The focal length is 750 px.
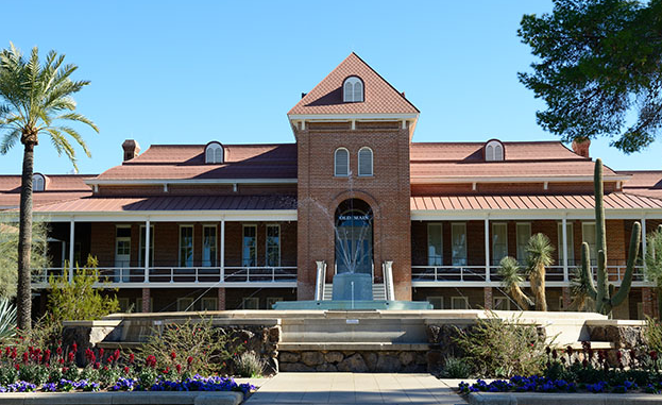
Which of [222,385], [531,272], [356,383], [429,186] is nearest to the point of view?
[222,385]

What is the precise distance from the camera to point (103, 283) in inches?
1130

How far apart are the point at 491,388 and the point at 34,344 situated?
35.2 ft

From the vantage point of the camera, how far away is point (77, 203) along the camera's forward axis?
32.4m

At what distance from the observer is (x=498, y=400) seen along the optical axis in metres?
8.52

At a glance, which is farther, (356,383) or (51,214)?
(51,214)

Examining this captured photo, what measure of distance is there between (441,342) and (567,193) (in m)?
21.8

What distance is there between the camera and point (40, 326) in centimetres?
2122

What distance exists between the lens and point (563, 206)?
30411mm

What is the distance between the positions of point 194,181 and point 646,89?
23.0m

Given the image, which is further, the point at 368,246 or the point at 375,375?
the point at 368,246

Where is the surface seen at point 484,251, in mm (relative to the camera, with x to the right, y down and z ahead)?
(6595, 2110, 32354)

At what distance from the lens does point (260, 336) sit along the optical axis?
13.0m

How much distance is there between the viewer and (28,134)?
22852 millimetres

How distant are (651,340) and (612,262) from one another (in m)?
18.6

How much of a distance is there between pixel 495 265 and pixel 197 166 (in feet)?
47.0

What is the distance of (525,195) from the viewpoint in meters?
32.8

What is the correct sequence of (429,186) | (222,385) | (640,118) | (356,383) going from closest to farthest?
(222,385) < (356,383) < (640,118) < (429,186)

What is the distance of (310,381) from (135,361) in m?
3.04

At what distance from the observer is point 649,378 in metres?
9.81

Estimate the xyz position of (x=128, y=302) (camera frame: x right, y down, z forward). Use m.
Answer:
(-8.88, 4.37, 32.56)

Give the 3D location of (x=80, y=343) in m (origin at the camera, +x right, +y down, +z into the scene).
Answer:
(-4.95, 2.79, 14.65)

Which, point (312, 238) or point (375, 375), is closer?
point (375, 375)
